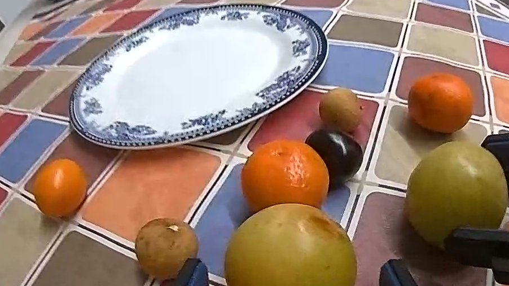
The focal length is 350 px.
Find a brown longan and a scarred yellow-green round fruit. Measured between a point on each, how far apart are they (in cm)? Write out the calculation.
Brown longan: at (341, 109), depth ≈ 19.1 cm
Scarred yellow-green round fruit: at (290, 268), depth ≈ 10.5 cm
Gap across the image ≈ 7.2 cm
Depth gap = 19.1 − 10.5 = 8.6 cm
Distance = √(gap across the image² + depth gap²) = √(7.2² + 8.6²) = 11.2 cm
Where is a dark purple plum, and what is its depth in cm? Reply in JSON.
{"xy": [336, 153], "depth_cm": 16.7}
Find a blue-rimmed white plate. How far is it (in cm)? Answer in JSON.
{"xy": [198, 76], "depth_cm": 25.9}
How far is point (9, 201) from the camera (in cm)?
18.8
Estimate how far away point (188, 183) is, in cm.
18.8
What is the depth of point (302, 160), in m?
0.151
